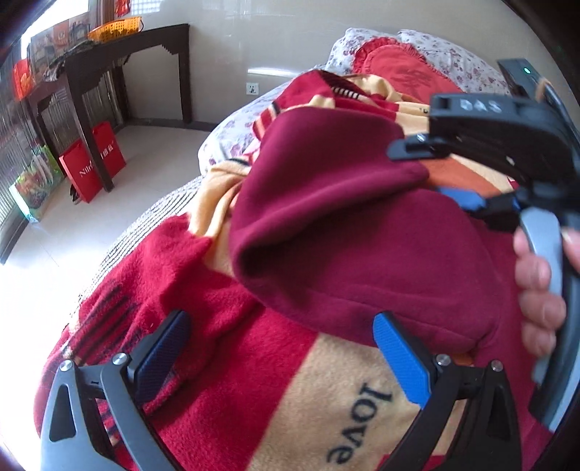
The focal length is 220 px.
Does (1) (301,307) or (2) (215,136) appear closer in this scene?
(1) (301,307)

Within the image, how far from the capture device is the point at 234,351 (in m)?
0.106

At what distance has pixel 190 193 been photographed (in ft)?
0.704

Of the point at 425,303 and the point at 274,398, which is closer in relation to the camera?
the point at 274,398

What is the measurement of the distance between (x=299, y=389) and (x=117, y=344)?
10.7 centimetres

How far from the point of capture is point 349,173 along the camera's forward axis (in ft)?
0.459

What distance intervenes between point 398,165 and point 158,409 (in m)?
0.232

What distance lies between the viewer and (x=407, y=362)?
2.74 inches

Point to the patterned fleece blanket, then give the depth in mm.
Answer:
(225, 326), 108 mm

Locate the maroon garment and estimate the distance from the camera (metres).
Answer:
(344,225), 0.130 metres

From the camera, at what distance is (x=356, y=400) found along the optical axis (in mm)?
95

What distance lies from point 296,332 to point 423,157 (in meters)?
0.141

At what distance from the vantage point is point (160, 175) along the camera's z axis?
1.033m

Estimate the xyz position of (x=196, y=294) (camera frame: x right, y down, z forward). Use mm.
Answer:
(-45, 25, 112)

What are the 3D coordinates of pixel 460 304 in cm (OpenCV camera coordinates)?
(12.5, 3.9, 11.3)

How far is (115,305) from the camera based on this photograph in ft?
0.349

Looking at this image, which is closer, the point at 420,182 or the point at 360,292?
the point at 360,292

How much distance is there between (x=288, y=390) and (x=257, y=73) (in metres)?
1.396

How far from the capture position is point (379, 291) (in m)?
0.114
